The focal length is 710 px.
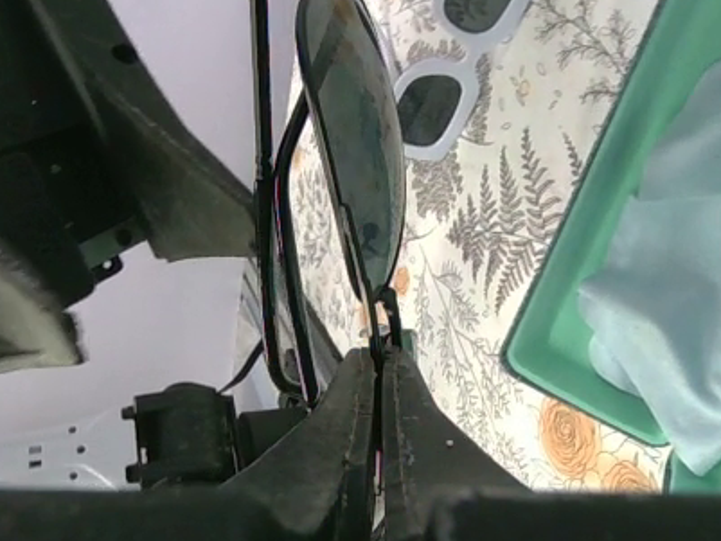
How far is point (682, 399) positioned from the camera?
0.22m

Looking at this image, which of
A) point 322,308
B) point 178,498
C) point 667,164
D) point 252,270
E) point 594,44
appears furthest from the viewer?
point 252,270

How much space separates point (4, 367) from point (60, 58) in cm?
9.5

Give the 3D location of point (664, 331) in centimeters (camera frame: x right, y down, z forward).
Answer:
(9.5, 1.9, 21.7)

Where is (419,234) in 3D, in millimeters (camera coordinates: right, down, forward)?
(36, -22, 430)

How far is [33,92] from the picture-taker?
213 millimetres

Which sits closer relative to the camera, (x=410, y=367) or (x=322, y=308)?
(x=410, y=367)

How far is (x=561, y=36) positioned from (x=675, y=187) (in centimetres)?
13.1

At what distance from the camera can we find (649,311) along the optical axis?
0.22m

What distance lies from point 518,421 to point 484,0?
19.9 cm

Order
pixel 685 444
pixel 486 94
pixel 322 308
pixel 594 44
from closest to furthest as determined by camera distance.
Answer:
pixel 685 444 → pixel 594 44 → pixel 486 94 → pixel 322 308

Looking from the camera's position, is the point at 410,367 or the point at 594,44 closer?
the point at 410,367

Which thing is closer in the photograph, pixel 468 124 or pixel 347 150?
pixel 347 150

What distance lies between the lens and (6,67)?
210mm

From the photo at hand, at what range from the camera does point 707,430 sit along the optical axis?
0.707ft

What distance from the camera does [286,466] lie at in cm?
8.4

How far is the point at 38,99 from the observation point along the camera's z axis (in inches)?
8.42

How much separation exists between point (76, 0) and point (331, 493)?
7.58 inches

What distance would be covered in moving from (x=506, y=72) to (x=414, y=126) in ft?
0.19

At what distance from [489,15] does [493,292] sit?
13.4cm

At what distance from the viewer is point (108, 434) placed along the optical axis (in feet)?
1.68

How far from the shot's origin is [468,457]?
0.09 meters

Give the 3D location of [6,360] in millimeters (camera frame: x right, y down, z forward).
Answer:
(-86, 22, 173)
